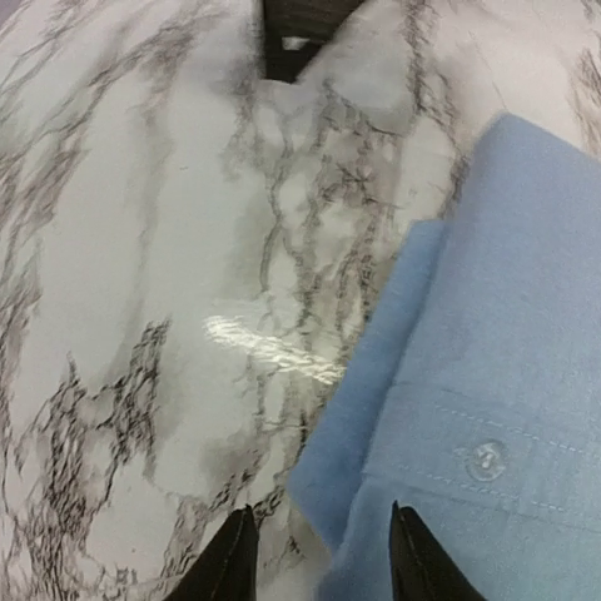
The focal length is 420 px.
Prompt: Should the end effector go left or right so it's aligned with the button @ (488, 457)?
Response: right

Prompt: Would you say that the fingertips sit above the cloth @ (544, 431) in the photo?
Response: no

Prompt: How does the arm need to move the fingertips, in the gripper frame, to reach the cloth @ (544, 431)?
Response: right by 7.1 cm, then up by 0.2 cm, then forward by 3.0 cm

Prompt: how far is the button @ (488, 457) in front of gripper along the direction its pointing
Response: approx. 2.4 cm

